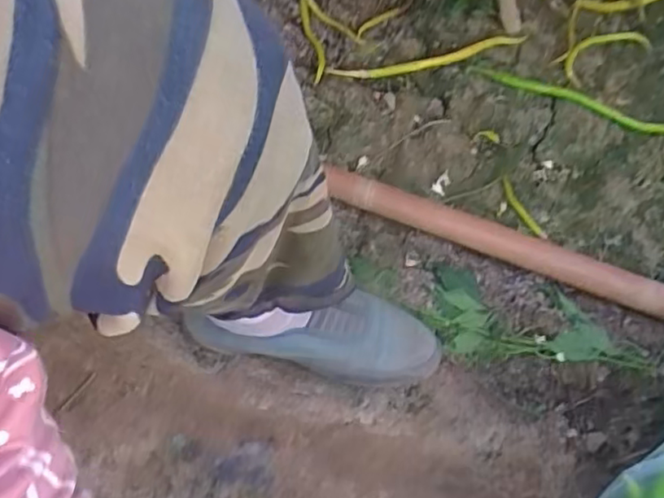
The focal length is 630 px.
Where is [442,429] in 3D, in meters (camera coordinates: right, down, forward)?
(0.097, 0.159, 0.553)

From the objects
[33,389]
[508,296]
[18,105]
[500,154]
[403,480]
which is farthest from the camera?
[500,154]

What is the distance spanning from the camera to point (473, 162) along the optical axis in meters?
0.710

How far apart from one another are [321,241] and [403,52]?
469 millimetres

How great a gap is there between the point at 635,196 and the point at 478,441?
325 mm

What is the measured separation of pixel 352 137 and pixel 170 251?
54.1 centimetres

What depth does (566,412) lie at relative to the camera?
573mm

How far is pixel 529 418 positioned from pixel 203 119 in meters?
0.485

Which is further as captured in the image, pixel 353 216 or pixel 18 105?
pixel 353 216

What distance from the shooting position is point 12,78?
0.146m

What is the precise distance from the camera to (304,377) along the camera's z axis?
567 mm

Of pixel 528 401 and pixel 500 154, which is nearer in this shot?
pixel 528 401

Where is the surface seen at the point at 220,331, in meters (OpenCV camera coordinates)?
(-0.095, 0.071, 0.536)

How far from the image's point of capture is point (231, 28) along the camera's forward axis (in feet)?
0.574

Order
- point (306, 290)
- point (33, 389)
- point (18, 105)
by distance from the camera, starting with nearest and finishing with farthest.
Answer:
point (18, 105)
point (33, 389)
point (306, 290)

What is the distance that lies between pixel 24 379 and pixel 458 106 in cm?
59.8

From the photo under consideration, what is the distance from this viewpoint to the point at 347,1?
0.752 metres

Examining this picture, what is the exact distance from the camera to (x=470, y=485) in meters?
0.525

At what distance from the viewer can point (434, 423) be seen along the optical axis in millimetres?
556

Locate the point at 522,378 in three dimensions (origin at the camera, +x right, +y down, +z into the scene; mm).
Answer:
(181, 123, 596)

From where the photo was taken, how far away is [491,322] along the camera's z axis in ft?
2.054

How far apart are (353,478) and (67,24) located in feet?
1.486

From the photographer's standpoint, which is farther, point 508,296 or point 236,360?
point 508,296
